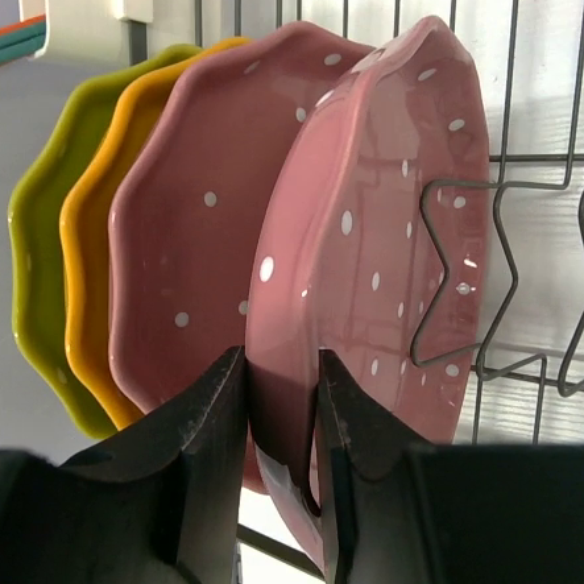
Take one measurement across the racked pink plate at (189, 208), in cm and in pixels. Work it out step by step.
Actual size ≈ 13.1 cm
Opposite edges: (125, 392), (285, 26)
Apparent size = √((285 - 125)² + (392 - 26)²) = 399 px
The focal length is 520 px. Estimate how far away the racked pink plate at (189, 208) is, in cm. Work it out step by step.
Distance from the camera = focal length · actual size / apparent size = 520 · 13.1 / 399 = 17.1 cm
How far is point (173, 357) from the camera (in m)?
0.178
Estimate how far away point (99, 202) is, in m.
0.173
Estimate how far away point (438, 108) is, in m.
0.210
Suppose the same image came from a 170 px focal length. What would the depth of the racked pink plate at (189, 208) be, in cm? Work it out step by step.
Distance from the camera = focal length · actual size / apparent size = 170 · 13.1 / 399 = 5.6 cm
